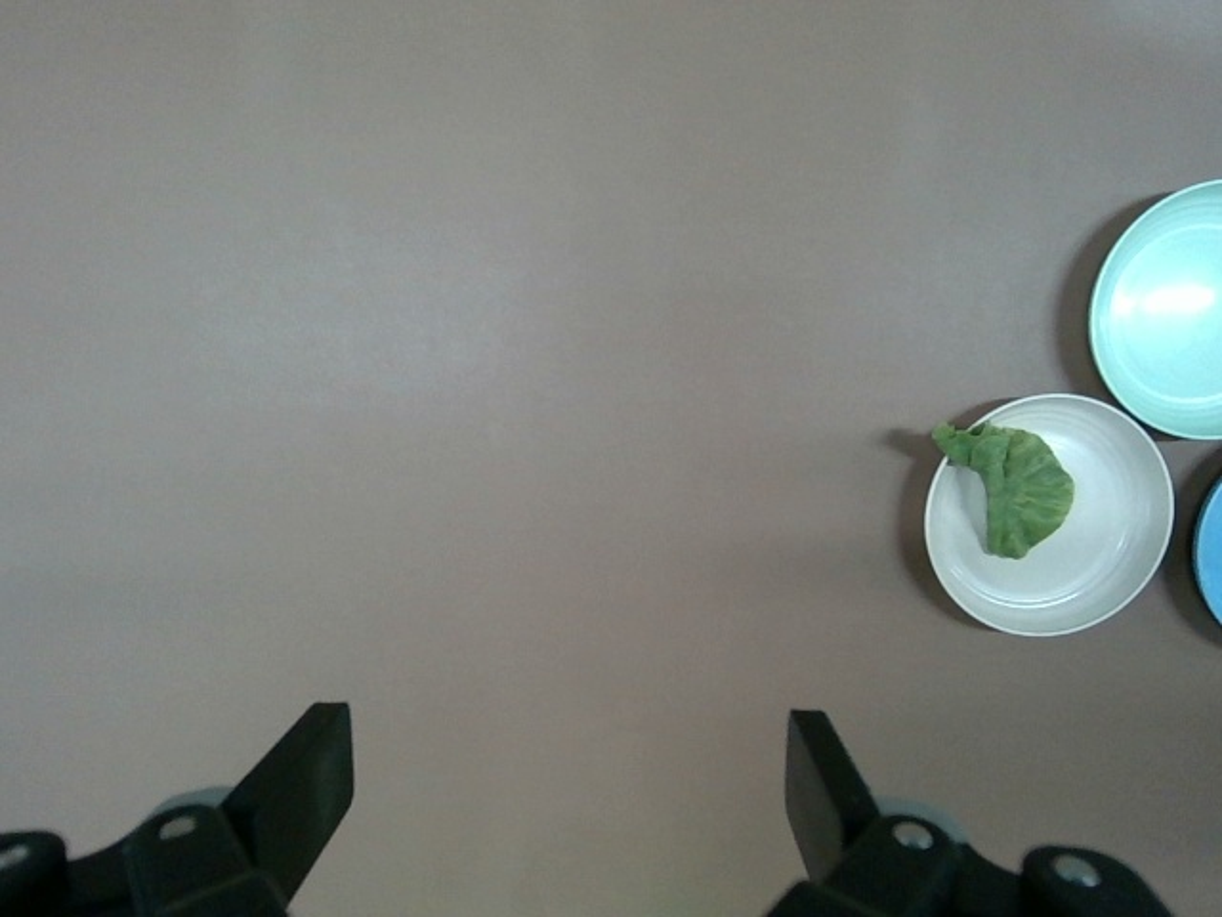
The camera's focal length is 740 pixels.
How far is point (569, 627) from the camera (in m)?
0.64
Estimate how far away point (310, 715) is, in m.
0.14
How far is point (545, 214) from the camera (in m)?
0.59
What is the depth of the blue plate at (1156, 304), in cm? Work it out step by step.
Actual size ≈ 16.9 cm
Edge pixels: (1155, 207), (1155, 426)
Size in the image = 426 - 207 = 219 px
Distance = focal length · actual size / size in the image = 740 · 16.9 / 219 = 57.1 cm
